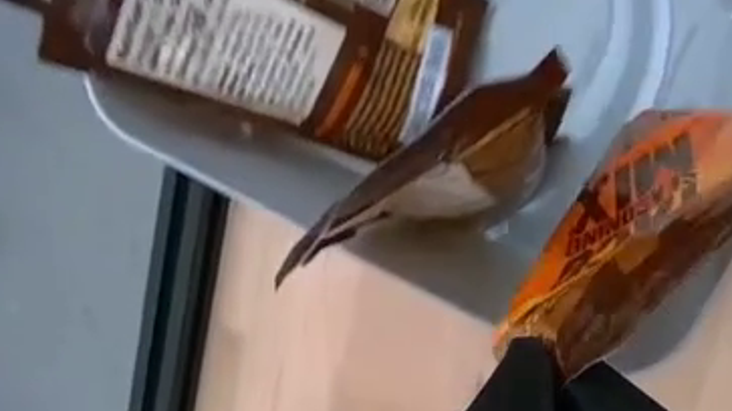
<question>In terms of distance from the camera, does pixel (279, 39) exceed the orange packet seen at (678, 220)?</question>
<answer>Yep.</answer>
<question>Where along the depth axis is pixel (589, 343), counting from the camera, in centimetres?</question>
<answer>About 9.5cm from the camera.</answer>
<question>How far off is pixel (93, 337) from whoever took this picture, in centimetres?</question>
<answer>Roughly 138.0cm from the viewpoint.</answer>
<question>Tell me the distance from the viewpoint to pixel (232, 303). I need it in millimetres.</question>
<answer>Close to 293mm.</answer>
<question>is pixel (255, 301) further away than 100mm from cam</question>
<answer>Yep.</answer>
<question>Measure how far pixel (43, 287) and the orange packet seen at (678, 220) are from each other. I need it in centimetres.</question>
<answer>Approximately 149.7cm.</answer>
